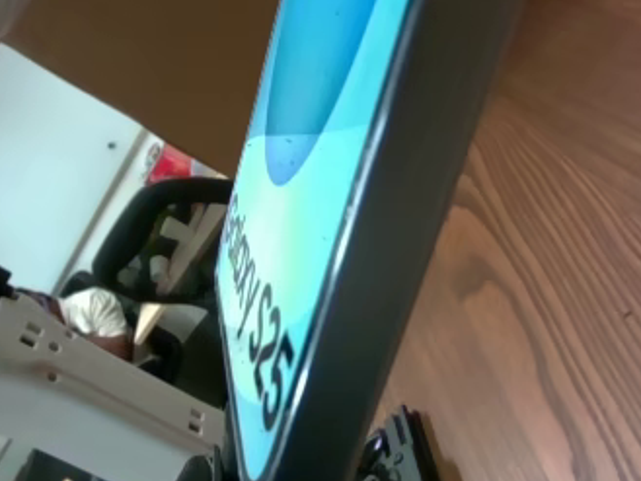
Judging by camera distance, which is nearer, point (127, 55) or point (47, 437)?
point (47, 437)

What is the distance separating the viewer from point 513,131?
2.169 feet

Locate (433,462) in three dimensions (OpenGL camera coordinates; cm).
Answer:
(9.0, -18.0, -52.1)

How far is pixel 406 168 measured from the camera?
51 millimetres

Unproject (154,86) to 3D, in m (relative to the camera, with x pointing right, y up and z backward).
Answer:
(-0.217, 0.200, -0.807)

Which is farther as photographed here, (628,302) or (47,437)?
(628,302)

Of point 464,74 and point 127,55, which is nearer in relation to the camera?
point 464,74

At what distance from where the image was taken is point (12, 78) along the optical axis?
2240 mm

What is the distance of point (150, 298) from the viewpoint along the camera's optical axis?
75.91 inches

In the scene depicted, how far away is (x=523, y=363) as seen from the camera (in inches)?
19.51

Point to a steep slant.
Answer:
(318,141)

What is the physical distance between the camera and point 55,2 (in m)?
0.751

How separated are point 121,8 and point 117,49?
5.1 centimetres

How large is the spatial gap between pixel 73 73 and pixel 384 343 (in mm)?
844

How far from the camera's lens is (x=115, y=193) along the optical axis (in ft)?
8.135

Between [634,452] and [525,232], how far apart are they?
22.2 cm

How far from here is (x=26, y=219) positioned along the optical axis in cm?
244.4

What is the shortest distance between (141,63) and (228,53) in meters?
0.114
